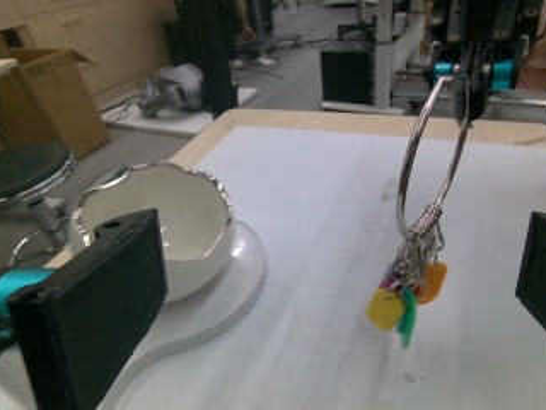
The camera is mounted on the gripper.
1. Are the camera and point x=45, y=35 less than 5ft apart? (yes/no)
no
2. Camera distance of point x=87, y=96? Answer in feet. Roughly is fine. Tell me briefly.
Approximately 7ft.
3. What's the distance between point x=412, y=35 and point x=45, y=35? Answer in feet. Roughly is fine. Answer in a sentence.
It comes to 7ft.
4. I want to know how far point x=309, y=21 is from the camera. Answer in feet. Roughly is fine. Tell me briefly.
13ft or so.
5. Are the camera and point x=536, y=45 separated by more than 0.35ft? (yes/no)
yes
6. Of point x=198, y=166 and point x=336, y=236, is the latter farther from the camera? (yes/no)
no
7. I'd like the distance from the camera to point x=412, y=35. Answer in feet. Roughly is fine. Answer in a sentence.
It's roughly 7ft from the lens.
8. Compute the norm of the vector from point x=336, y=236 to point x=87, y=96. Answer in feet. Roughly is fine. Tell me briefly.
Roughly 7ft in a straight line.
